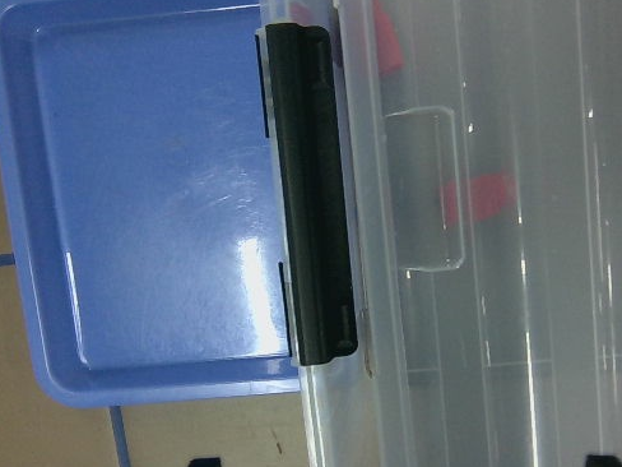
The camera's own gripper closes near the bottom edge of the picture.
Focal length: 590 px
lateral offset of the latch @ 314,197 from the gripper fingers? Left: 37 millimetres.
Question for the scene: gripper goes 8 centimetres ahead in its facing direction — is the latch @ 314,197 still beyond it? Yes.
